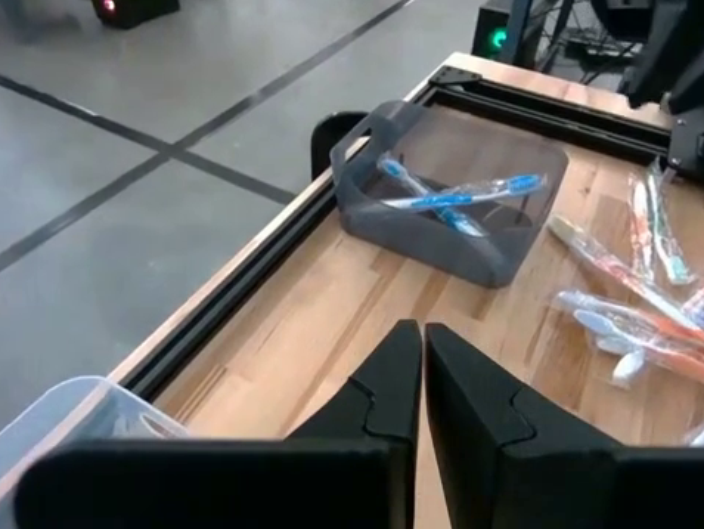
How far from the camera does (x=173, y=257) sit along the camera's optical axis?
1.681 meters

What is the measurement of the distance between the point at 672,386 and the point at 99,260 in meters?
1.716

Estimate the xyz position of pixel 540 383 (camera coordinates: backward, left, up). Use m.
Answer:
(-0.361, -0.146, -0.092)

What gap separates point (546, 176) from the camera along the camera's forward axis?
0.455 meters

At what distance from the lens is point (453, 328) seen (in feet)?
1.305

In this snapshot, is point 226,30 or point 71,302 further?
point 226,30

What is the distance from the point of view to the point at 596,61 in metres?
2.440

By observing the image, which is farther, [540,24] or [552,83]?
[540,24]

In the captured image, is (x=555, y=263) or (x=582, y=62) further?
(x=582, y=62)

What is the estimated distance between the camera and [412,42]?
3.086m

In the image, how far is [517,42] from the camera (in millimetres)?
1608

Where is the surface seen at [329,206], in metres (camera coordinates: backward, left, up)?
(-0.491, 0.022, 0.059)

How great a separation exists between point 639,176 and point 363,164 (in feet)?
1.123

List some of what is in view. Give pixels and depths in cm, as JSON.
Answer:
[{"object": "grey bin", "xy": [453, 191], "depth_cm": 47.1}]

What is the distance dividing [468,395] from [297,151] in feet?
7.160

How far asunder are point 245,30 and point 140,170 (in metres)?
1.579

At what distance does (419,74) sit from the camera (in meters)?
2.759

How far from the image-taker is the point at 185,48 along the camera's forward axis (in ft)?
9.590
